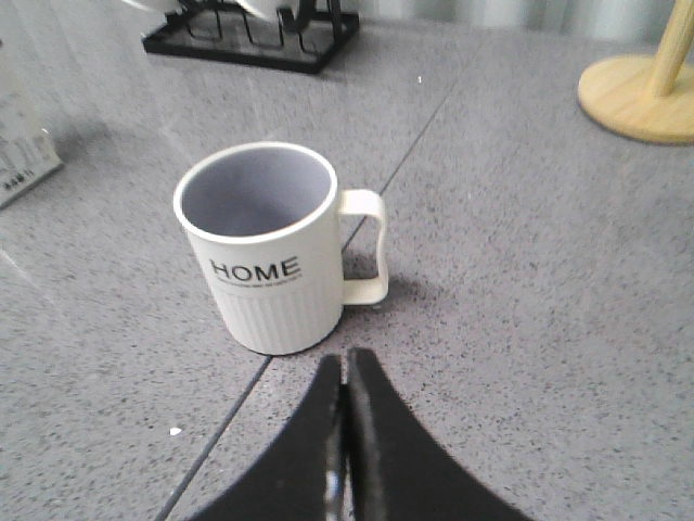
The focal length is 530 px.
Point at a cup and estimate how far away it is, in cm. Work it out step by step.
Location: (258, 206)
Edge pixels: (250, 143), (333, 327)
Size in the image = √((333 - 250)² + (327 - 143)²) = 202 px
Actual size ≈ 11.5 cm
Distance = focal length × actual size / size in the image = 530 × 11.5 / 202 = 30.2 cm
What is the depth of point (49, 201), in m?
0.431
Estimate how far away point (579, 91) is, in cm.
47.8
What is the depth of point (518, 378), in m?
0.292
